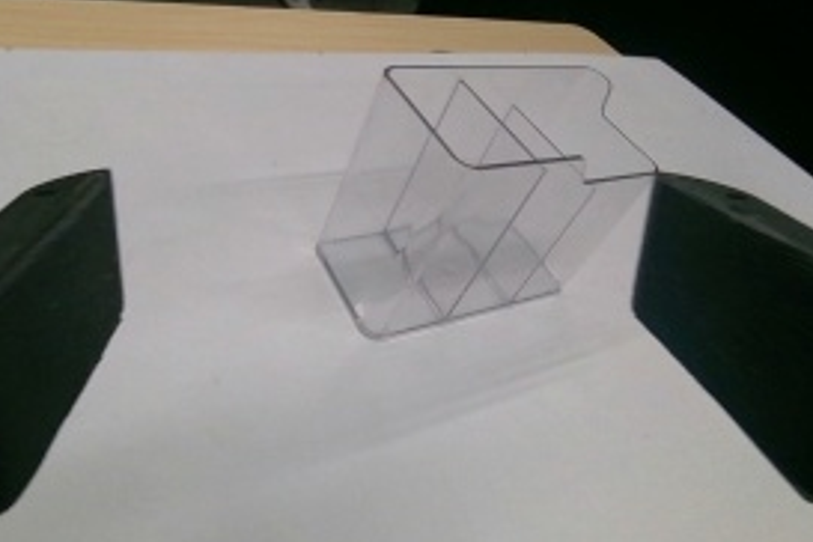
- Please work out how wide the organizer is. Give it in centimetres. Format: JSON
- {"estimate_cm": 13.5}
